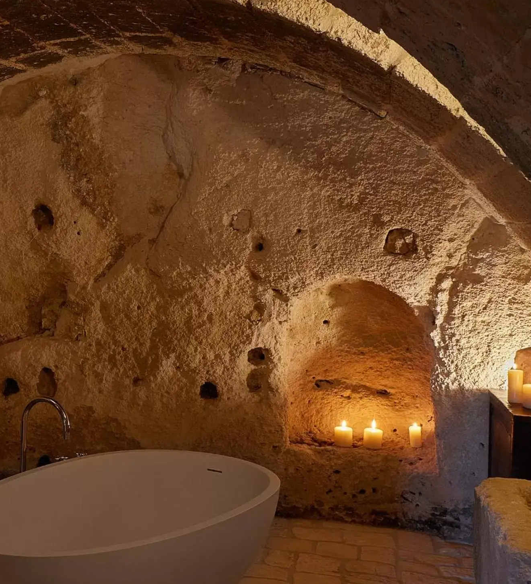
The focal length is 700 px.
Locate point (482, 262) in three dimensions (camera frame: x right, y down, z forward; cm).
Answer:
(102, -14, 332)

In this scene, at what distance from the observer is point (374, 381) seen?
394 cm

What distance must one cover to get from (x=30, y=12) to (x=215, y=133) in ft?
3.60

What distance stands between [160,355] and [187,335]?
0.19 m

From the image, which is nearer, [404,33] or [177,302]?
[404,33]

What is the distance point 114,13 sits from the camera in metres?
2.69

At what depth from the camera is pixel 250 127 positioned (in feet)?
11.4

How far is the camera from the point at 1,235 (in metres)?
3.79

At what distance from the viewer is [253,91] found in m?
3.46

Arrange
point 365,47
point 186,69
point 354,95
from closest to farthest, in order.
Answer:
point 365,47 < point 354,95 < point 186,69

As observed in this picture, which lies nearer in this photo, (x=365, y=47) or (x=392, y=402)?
(x=365, y=47)

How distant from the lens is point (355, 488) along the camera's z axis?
3.59 metres

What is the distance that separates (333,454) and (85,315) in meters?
1.50

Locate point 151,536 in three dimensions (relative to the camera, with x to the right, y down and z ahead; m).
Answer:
(-0.43, 0.92, 2.64)

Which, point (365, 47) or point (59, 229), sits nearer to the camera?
point (365, 47)

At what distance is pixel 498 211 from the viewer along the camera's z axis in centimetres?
288

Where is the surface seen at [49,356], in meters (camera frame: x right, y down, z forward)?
(-1.18, 0.35, 3.78)

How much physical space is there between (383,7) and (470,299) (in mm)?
2375

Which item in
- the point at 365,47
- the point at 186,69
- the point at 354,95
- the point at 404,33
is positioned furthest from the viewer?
the point at 186,69

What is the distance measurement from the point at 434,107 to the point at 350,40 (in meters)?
0.35

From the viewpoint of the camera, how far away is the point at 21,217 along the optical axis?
3763 millimetres

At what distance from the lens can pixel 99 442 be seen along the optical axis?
3.81 metres

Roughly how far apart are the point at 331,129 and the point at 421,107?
102cm
